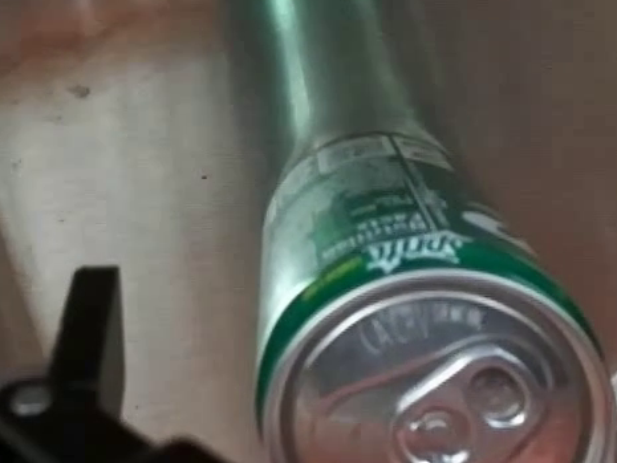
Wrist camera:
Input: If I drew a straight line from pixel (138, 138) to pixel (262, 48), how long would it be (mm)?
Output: 40 mm
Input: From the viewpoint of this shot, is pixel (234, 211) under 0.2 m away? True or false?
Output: False
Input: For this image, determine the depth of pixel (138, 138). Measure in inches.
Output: 9.9 in
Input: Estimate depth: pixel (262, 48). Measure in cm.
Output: 24.8 cm
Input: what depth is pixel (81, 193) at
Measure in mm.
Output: 254 mm
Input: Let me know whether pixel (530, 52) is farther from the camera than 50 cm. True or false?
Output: False
